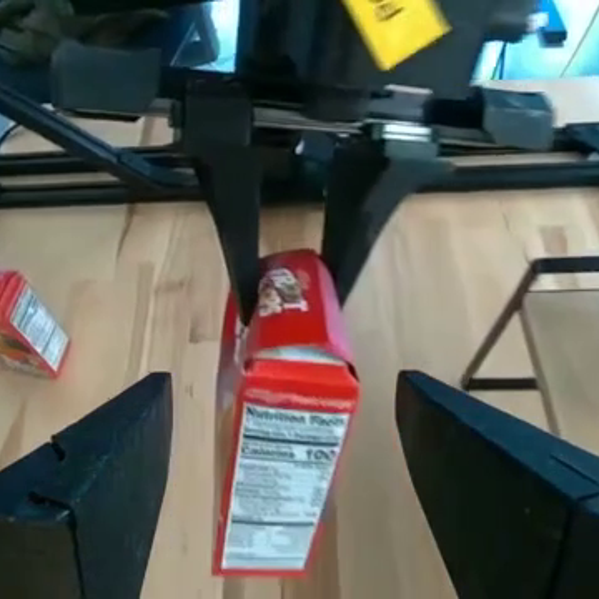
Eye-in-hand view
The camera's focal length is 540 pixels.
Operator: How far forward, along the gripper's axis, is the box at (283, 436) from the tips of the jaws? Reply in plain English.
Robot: Measured along the approach axis, the fingertips are short of the box at (283, 436) by 6.2 cm.
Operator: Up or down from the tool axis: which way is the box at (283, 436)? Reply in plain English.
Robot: In the gripper frame, the vertical direction toward the box at (283, 436) is down.
